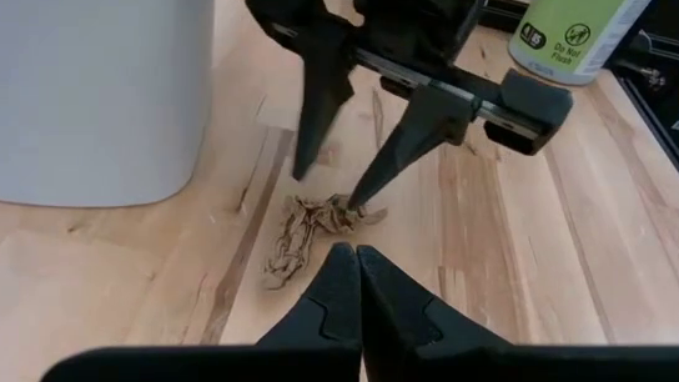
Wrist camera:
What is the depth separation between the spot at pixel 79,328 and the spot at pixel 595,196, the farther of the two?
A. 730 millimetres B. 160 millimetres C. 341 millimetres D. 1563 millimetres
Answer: B
